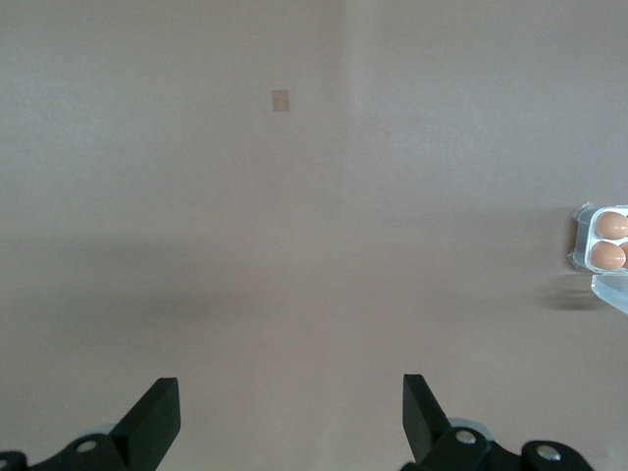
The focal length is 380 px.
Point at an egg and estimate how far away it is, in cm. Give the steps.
Position in the image: (611, 225)
Edges: (611, 211), (611, 238)
Size in pixels = 238 - 211 = 27 px
Real size ≈ 4.1 cm
Depth = focal length · real size / size in pixels = 380 · 4.1 / 27 = 57.7 cm
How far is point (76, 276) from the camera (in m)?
0.558
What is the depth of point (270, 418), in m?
0.617
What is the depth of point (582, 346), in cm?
63.6
